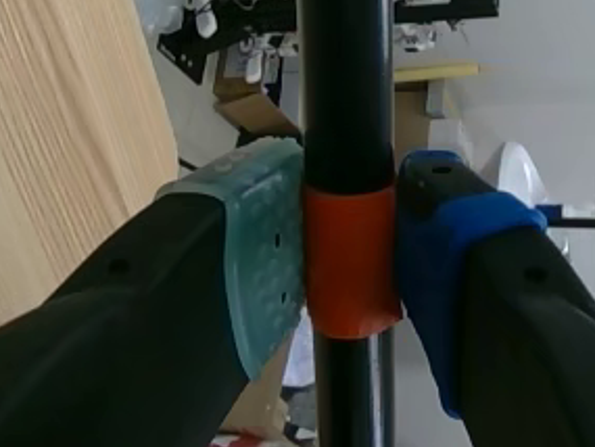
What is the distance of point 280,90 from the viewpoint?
2.233m

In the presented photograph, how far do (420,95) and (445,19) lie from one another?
0.656m

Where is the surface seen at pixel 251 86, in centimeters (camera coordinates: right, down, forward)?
(-10.7, -33.6, 202.3)

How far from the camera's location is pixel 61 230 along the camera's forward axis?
49.9 cm

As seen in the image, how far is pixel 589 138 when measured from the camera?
2.352m

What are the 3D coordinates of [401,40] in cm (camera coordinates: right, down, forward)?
(24.2, -42.3, 185.7)

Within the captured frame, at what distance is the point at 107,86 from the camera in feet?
1.753

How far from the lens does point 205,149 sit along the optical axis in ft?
6.752

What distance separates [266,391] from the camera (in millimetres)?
1909

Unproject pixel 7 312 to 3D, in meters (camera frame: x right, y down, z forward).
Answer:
(-0.150, 0.045, 0.462)

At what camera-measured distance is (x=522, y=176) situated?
213.7 cm

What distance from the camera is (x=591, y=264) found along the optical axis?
2.288 metres

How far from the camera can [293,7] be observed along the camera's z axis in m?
1.833
